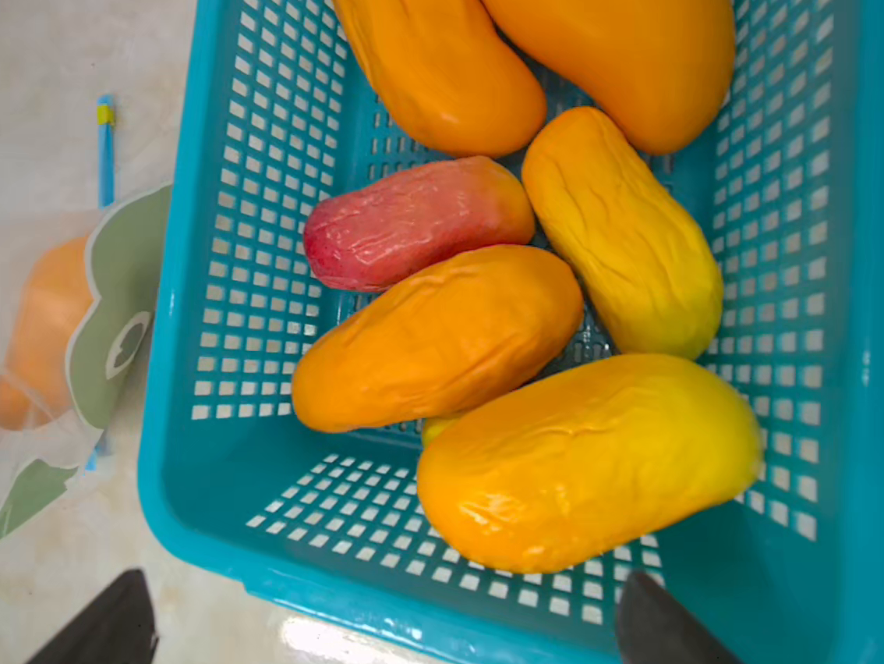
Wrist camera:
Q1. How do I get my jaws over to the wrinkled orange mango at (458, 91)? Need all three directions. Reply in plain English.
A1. It needs 29mm right, 64mm up and 203mm forward.

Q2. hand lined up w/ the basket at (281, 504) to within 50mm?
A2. No.

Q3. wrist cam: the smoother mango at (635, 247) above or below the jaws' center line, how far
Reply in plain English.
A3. Target offset 15mm up.

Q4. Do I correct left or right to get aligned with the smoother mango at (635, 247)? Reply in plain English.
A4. Right, no doubt.

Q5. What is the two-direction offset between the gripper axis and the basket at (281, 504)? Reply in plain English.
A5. It's 53mm left and 94mm down in the gripper's frame.

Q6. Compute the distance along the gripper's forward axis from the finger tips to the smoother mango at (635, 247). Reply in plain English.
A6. Close to 138mm.

